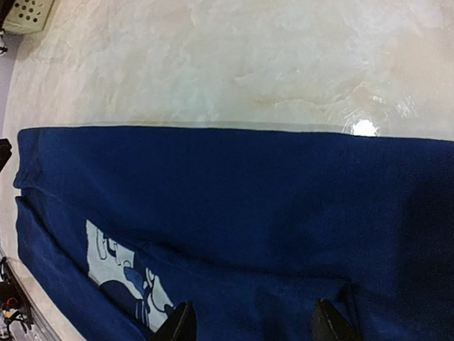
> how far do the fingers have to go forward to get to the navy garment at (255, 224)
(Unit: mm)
61 mm
